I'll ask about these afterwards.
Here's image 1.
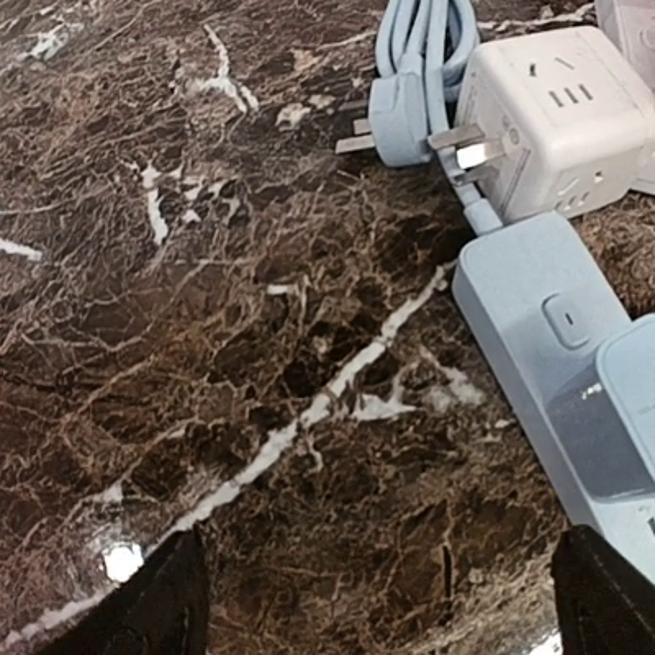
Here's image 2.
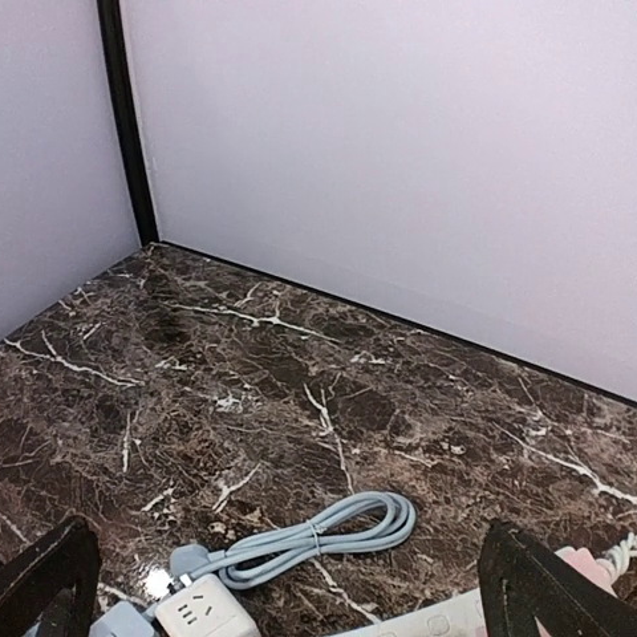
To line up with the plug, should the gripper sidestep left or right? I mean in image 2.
left
